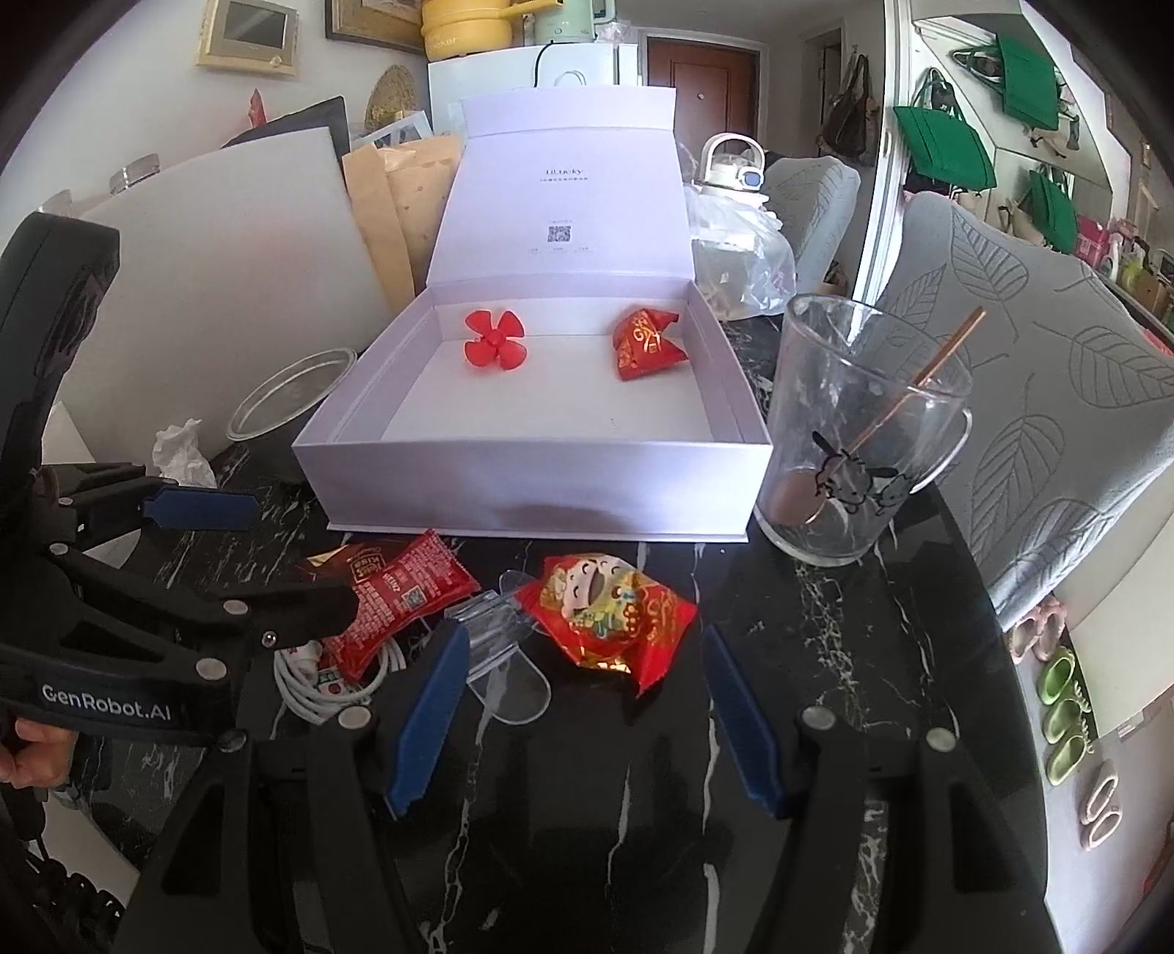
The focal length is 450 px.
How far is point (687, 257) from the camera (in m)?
0.32
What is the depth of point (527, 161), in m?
0.35
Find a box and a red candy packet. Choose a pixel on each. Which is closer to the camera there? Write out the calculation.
Box: at (564, 227), depth ≈ 33.2 cm
Red candy packet: at (605, 614), depth ≈ 16.0 cm
Comparison: 16.0 < 33.2
Answer: red candy packet
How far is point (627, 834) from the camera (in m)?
0.13
